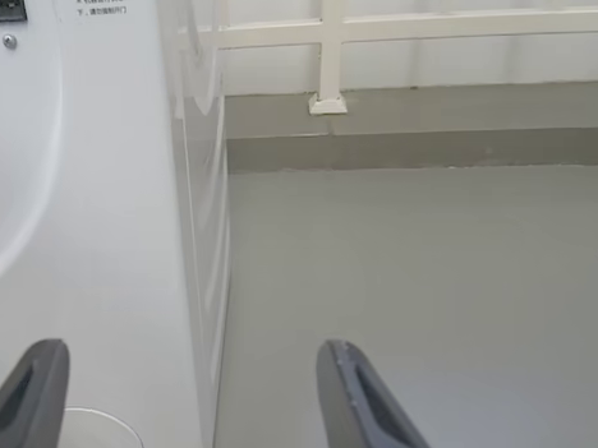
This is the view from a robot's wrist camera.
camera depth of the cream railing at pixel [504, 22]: 118.0 centimetres
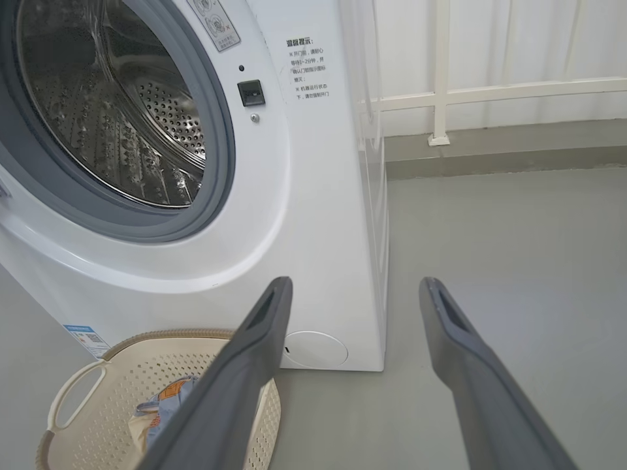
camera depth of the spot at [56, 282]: 52.1 centimetres
